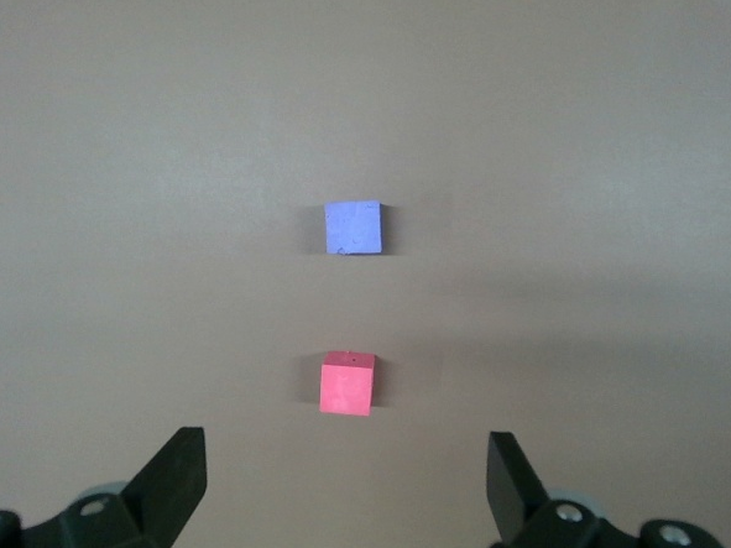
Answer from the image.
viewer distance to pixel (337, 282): 0.610 metres
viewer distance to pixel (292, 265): 0.611 metres
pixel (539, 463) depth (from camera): 0.618 metres
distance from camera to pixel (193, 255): 0.618 metres
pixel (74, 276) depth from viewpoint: 0.630 metres
